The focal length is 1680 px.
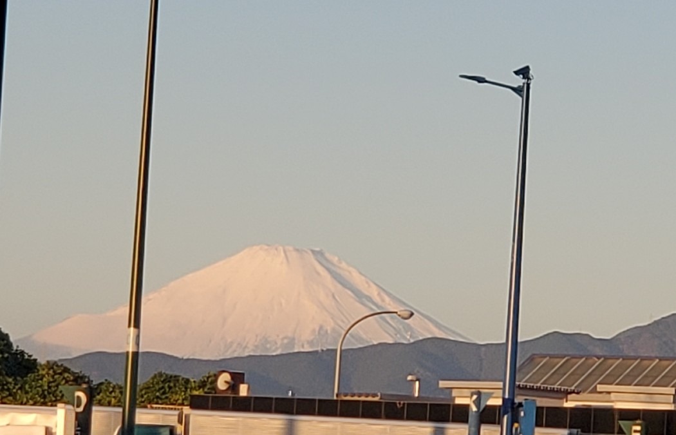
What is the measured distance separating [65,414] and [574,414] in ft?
40.3

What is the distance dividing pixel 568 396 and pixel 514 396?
88.2 feet

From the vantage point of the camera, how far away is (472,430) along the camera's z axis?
93.0 feet

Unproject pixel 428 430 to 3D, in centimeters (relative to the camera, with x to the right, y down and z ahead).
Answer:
(229, 539, 4259)

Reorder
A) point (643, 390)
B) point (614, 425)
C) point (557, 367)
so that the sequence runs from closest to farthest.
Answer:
point (614, 425)
point (643, 390)
point (557, 367)

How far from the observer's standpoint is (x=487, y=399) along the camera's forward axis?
93.1 ft

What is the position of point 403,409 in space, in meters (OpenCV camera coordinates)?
(1.69, 4.97, 43.53)

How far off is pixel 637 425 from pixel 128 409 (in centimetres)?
1374

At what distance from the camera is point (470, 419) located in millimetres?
28547

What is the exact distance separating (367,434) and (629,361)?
20.6m

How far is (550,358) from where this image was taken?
66.4 meters

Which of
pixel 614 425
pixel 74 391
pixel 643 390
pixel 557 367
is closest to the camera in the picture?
pixel 74 391

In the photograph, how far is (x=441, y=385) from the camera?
55312mm

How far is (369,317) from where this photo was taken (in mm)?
66562

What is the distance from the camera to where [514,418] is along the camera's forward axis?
2938 centimetres

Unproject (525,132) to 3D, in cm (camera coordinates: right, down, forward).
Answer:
(340, -154, 3044)

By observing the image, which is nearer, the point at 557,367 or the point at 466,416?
the point at 466,416

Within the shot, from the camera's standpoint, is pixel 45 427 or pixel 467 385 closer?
pixel 45 427

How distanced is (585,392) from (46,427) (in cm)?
2067

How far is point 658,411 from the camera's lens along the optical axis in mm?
39406

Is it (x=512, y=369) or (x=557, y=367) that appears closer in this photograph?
(x=512, y=369)

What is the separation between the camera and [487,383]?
1967 inches

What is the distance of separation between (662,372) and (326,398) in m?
16.3
